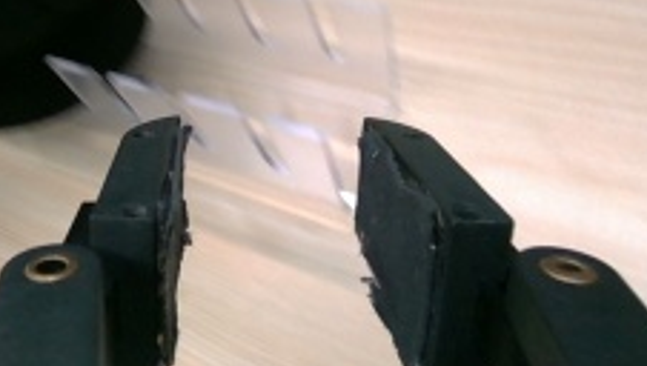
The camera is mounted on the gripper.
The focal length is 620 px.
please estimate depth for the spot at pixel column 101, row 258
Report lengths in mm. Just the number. 73
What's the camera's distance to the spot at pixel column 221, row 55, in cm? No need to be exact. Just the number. 35
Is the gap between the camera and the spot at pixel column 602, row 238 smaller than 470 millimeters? Yes.
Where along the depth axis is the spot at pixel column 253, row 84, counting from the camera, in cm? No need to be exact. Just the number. 34
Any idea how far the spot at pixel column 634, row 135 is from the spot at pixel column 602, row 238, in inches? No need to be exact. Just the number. 2
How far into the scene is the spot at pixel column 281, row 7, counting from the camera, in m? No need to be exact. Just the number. 0.35
